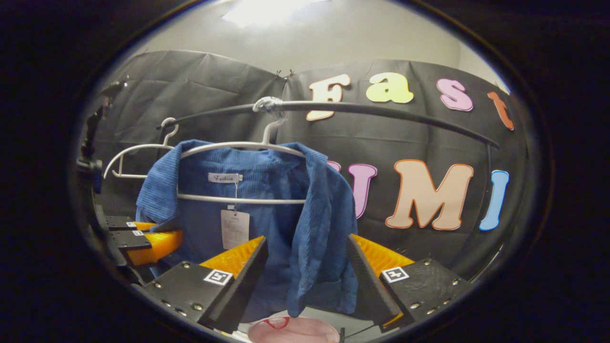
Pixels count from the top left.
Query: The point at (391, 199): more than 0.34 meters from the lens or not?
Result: yes
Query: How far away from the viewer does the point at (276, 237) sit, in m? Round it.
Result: 0.25
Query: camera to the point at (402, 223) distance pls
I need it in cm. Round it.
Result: 49
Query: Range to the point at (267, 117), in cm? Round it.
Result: 88
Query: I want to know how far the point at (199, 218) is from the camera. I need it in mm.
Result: 186
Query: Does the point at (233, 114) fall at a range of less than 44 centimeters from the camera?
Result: yes
